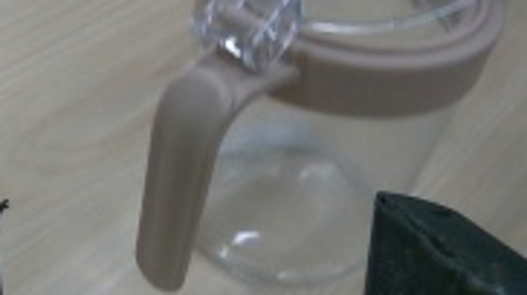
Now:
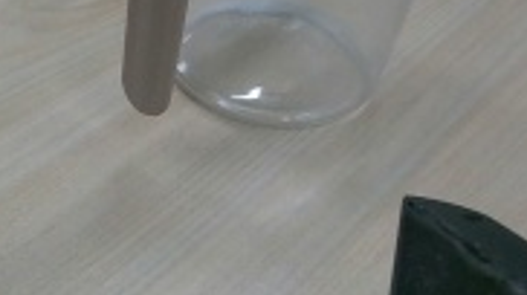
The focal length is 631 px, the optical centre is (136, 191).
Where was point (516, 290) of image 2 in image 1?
on the gripper
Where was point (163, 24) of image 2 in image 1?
[180, 221]
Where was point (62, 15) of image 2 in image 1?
[71, 156]
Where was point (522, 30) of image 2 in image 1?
[526, 167]
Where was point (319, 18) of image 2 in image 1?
[332, 200]
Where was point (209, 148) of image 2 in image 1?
out of view
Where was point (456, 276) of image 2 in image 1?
on the gripper
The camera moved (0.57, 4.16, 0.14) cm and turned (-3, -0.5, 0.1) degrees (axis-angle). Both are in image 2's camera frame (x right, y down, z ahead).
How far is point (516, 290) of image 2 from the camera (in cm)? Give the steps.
Match in image 1: it moves with the camera, so can't triangulate
Depth ~ 7.2 cm
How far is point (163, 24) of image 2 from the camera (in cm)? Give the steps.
Match in image 1: (180, 221)
Lens distortion: small
With the camera's turn undone = (180, 221) rotated by (3, 0.5, -0.1) degrees = (186, 188)
Shift in y = 188 - 24 = 164 px
Pixels from centre = 188 - 191 = -3 px
Depth = (focal length * move down - pixels from centre * move ahead) / shift = (631 * 4.16 - (-3) * 0.14) / 164 = (2624.96 - (-0.42)) / 164 = 2625.38 / 164 = 16.0 cm
